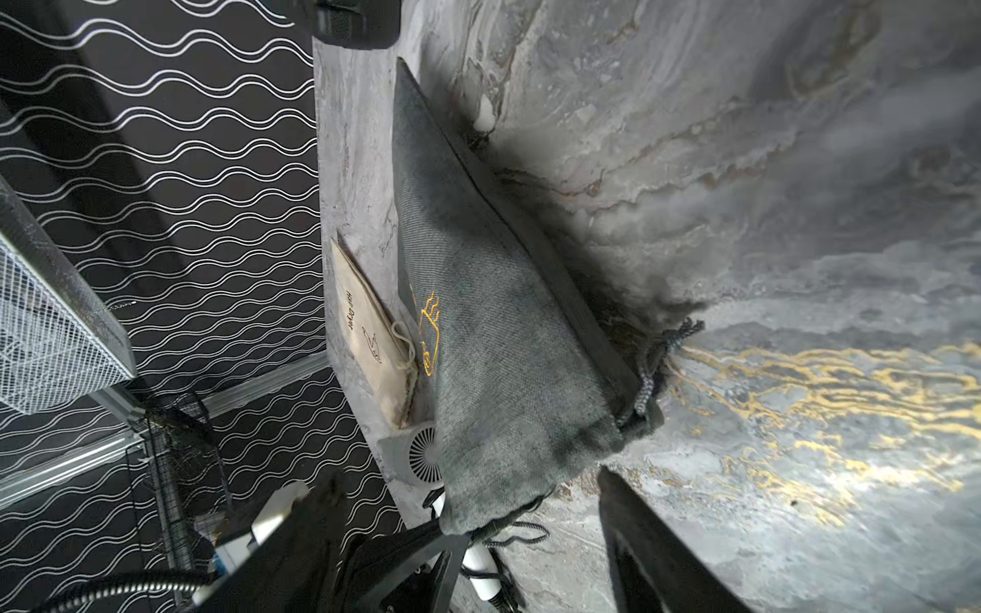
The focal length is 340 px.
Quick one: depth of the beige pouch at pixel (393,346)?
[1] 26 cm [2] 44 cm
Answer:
2
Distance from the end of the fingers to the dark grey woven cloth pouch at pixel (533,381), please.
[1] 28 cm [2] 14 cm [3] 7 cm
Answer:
3
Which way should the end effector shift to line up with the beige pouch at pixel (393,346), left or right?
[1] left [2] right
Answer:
1
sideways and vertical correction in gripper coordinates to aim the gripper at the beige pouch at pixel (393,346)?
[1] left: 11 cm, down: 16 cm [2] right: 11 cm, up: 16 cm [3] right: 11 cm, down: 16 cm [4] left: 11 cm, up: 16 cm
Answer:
1
